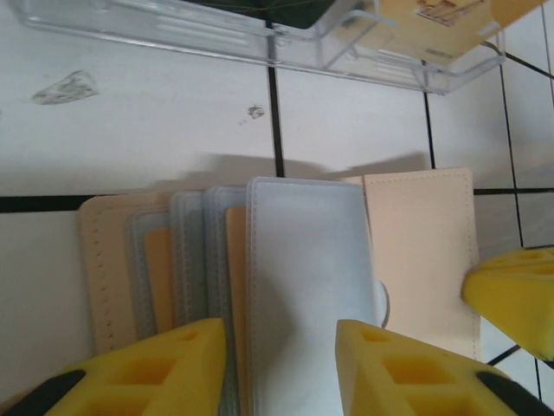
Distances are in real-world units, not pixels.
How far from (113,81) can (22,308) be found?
62mm

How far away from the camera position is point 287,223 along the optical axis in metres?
0.10

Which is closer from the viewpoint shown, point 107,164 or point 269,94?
point 107,164

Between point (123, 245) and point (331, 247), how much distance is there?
6.3 centimetres

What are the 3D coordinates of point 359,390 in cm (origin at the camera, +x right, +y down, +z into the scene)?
(1.7, 3.7, 7.0)

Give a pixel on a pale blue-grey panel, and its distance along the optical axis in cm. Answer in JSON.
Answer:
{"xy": [307, 277], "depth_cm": 10.6}

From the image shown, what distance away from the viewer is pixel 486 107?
220 mm

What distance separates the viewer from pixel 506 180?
22.8cm

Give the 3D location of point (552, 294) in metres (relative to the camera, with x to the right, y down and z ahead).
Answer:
(0.103, 0.031, 0.126)

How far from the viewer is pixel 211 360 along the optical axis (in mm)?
81

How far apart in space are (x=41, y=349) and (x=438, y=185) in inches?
5.97

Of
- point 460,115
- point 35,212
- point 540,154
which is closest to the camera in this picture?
point 35,212

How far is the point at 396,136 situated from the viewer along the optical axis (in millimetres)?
163

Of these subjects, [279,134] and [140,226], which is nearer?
[140,226]

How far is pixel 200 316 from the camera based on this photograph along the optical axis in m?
0.09

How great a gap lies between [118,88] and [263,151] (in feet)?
0.16

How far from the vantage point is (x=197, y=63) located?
4.27 inches

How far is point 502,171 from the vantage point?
0.23 meters
